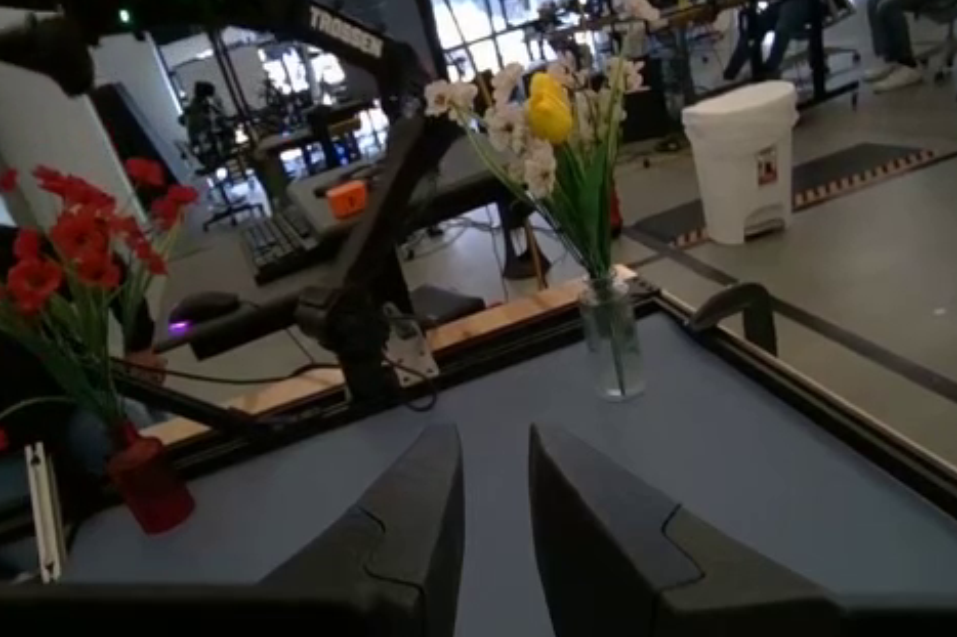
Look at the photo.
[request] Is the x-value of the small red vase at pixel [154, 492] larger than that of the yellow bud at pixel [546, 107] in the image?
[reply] no
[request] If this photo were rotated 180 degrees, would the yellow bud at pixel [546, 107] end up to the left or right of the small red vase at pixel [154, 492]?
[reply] left
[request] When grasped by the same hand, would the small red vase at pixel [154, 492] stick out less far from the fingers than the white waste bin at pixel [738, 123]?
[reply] yes
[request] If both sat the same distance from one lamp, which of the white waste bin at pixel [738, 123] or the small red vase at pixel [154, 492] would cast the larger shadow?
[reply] the white waste bin
